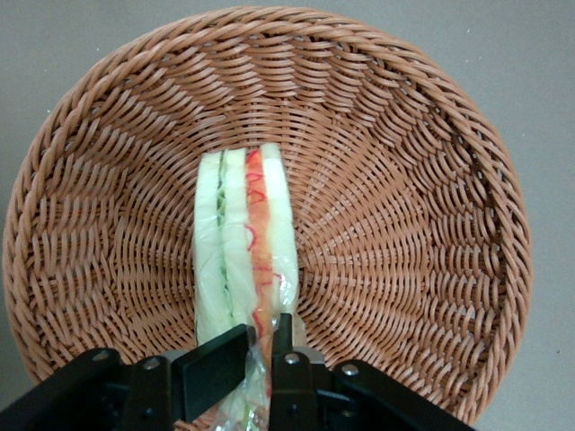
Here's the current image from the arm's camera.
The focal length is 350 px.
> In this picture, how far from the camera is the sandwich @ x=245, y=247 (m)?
0.166 metres
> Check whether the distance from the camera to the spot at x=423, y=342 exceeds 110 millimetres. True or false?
true
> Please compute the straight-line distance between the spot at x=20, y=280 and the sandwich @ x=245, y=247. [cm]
13.3 centimetres
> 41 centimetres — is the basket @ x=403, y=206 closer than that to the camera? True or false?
true
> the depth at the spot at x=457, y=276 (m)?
0.221 metres
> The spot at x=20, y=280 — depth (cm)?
19.2 centimetres
